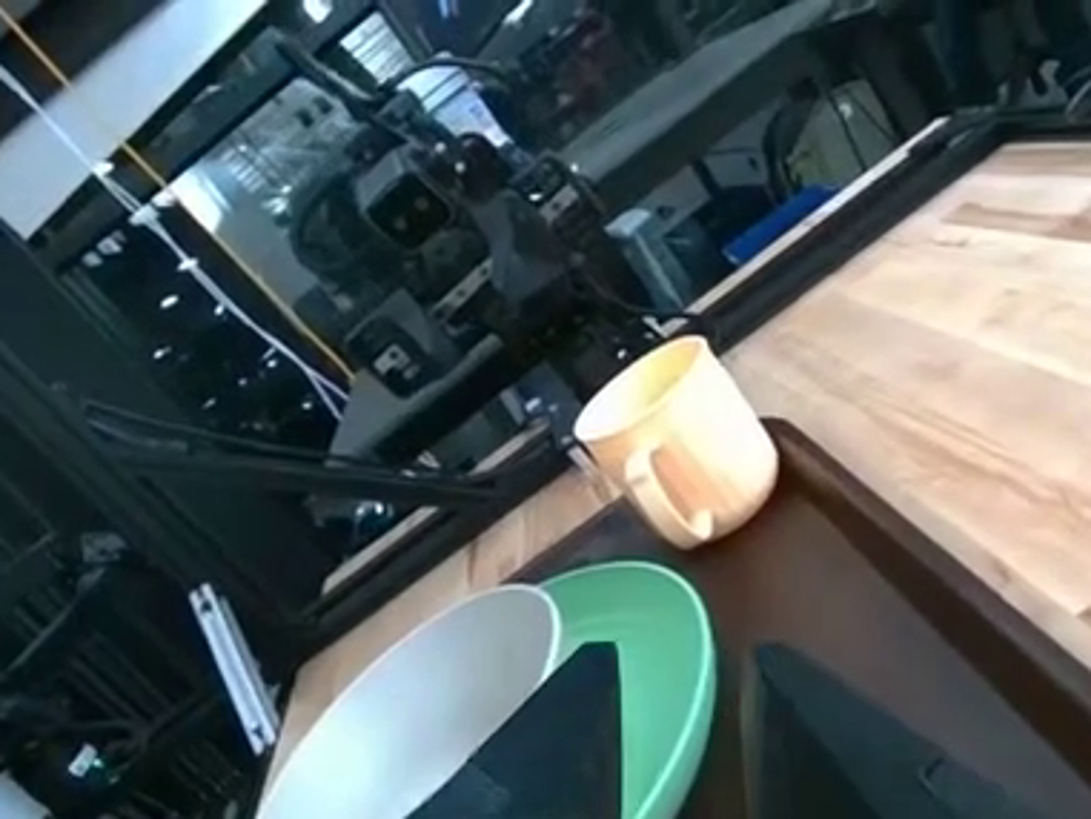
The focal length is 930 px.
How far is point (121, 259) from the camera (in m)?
3.62
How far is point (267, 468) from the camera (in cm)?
75.1
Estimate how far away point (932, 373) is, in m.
0.52
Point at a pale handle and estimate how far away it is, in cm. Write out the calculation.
Location: (680, 525)
Edge pixels: (633, 457), (700, 543)
Size in the image = sqrt((700 - 633)**2 + (543 - 457)**2) = 109 px
Actual size ~ 5.6 cm
Depth = focal length * actual size / size in the image = 930 * 5.6 / 109 = 47.8 cm
